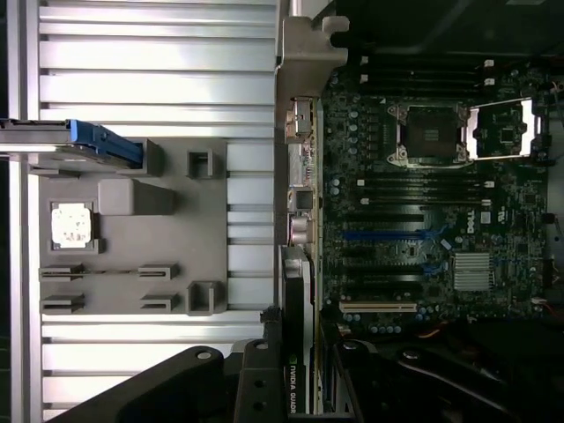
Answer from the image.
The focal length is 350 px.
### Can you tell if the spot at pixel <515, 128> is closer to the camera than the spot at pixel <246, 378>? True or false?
False

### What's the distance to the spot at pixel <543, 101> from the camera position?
16.0 in

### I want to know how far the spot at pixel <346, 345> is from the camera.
4.3 in

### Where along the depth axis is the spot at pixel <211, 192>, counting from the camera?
16.2 in

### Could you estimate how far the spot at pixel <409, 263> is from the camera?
15.9 in

